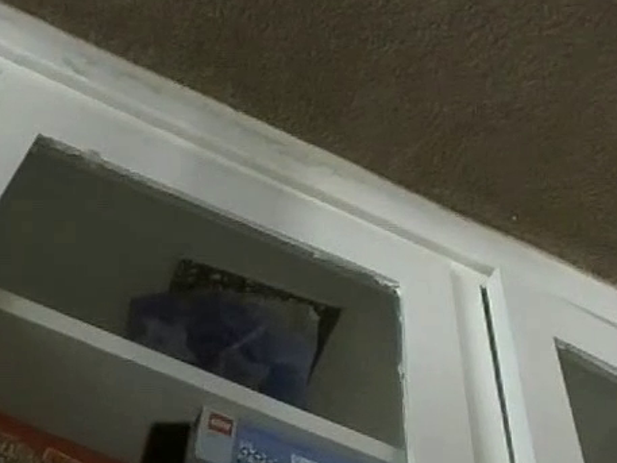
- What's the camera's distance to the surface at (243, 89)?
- I'd say 112.1 centimetres.
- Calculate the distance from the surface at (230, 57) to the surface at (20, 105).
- Straight line: 24.5 centimetres.
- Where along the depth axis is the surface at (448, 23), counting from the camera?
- I'd say 107.1 centimetres.
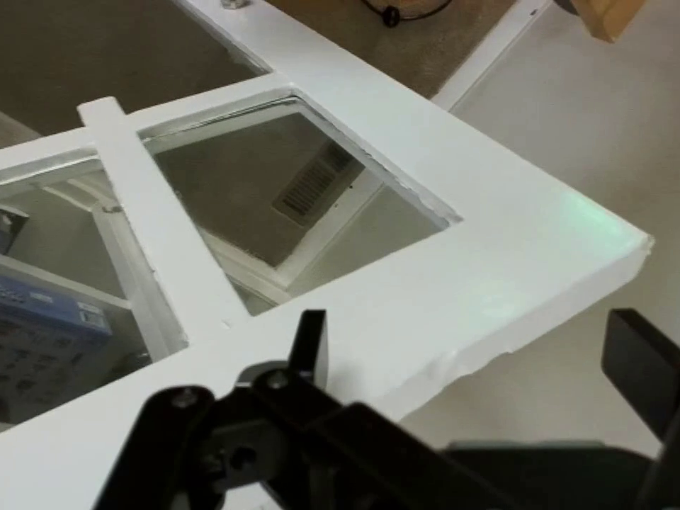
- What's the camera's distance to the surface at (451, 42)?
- I'd say 126.5 centimetres.
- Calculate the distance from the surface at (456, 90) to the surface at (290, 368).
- Straight line: 129.2 centimetres.
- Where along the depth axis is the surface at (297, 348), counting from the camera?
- I'd say 13.3 centimetres.
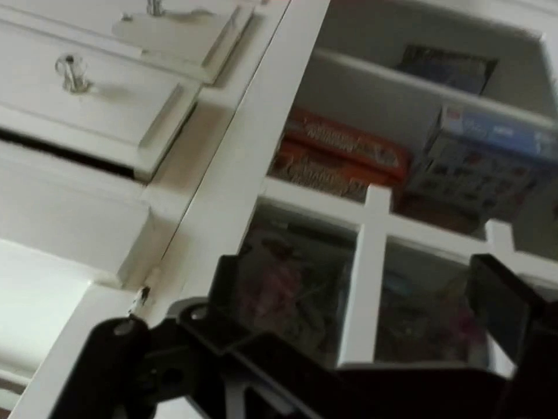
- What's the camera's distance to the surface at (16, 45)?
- I'd say 46.6 centimetres.
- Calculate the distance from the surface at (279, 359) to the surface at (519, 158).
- Straight line: 68.7 centimetres.
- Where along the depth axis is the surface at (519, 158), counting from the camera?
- I'd say 65.8 centimetres.
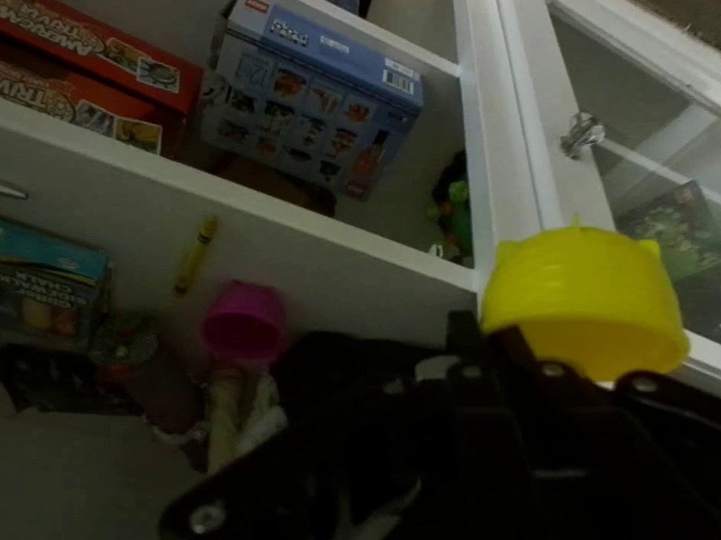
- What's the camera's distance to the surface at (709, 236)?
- I'd say 63.1 centimetres.
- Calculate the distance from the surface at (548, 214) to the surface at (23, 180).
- Straight line: 34.5 centimetres.
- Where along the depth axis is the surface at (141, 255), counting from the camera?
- I'd say 38.7 centimetres.
